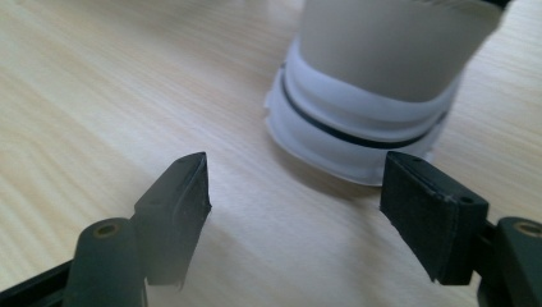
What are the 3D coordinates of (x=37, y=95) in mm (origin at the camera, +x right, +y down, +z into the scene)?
(-131, -33, 155)

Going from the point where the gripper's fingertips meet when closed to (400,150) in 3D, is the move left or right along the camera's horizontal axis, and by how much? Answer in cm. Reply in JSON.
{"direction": "right", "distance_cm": 3.6}

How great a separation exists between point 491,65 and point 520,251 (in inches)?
5.55

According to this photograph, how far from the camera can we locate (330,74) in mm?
86

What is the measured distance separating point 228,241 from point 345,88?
0.074 metres

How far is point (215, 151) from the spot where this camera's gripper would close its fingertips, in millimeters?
42

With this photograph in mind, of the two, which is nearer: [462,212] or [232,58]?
[462,212]

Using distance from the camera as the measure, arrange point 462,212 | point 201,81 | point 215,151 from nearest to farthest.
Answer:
point 462,212
point 215,151
point 201,81

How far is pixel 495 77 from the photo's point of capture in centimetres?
15.0

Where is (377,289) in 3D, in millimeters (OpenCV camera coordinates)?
(39, 50, 101)

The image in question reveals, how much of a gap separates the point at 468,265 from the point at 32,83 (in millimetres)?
219

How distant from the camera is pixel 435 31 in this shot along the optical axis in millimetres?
85

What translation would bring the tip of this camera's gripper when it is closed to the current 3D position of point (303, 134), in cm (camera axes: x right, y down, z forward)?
(0.3, -1.3, -1.3)

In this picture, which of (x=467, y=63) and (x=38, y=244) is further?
(x=38, y=244)

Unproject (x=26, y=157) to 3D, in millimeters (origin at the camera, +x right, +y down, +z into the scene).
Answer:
(-119, 2, 135)

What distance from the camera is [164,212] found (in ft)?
0.213

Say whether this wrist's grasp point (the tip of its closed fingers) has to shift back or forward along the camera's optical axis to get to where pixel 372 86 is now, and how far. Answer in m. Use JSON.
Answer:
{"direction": "back", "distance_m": 0.030}

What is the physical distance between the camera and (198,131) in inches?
5.51

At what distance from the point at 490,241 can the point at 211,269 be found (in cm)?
8.9

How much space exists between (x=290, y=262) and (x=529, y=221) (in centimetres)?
7.3

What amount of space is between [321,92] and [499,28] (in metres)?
0.158

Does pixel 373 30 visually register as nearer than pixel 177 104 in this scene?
Yes

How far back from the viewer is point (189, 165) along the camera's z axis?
86 mm

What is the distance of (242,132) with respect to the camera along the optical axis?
0.455 feet

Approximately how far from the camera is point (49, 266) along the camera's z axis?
11.0 centimetres

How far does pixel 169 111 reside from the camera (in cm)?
14.7

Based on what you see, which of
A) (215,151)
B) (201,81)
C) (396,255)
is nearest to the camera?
(396,255)
